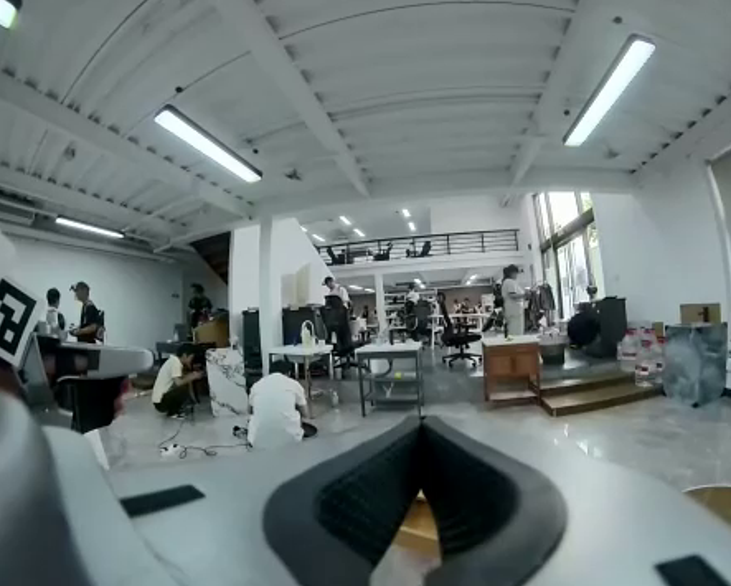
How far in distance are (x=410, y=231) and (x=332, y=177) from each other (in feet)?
10.900

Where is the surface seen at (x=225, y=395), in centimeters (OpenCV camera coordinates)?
(-181.2, 126.5, 297.6)

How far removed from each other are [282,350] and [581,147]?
434.6 cm

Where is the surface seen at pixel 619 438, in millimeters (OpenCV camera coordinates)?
(1969, 1222, 1187)

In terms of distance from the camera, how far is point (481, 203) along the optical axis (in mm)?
5511

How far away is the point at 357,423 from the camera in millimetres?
2591

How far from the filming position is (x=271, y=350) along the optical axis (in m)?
3.190

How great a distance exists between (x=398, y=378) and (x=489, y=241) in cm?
435.6

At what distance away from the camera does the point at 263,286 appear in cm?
356.2

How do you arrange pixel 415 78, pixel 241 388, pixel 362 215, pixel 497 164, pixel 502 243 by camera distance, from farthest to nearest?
pixel 362 215 → pixel 502 243 → pixel 241 388 → pixel 497 164 → pixel 415 78

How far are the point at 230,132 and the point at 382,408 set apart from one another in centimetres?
341.0

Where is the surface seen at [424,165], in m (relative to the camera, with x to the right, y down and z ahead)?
(0.675, -1.560, 2.792)

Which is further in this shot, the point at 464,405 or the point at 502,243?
the point at 502,243

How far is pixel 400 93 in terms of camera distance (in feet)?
5.610

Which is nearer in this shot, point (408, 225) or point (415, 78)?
point (415, 78)

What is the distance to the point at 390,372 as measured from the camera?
289.3 centimetres

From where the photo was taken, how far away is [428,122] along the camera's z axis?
2.050 metres

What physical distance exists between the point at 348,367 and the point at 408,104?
336.7 cm

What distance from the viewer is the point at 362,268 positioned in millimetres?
6260

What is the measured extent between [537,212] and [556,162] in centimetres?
338.6

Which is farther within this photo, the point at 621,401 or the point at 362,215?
the point at 362,215

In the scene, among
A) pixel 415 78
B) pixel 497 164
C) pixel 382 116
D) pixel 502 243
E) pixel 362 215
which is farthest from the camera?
pixel 362 215

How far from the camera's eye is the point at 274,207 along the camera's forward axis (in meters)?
3.629
